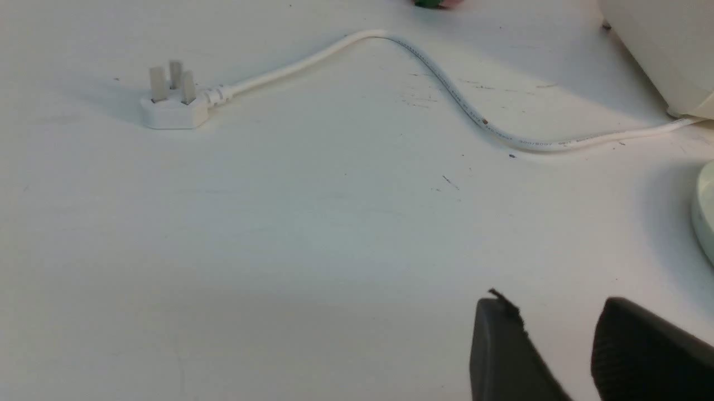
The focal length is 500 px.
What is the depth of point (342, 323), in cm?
22.0
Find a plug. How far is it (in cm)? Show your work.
Pixel: (174, 110)
Opposite edges: (174, 60), (174, 128)
Apparent size = 128 - 60 = 68 px
Physical size ≈ 4.0 cm
Distance = focal length × physical size / apparent size = 500 × 4.0 / 68 = 29.4 cm
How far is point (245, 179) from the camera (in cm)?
26.5
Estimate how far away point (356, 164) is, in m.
0.30
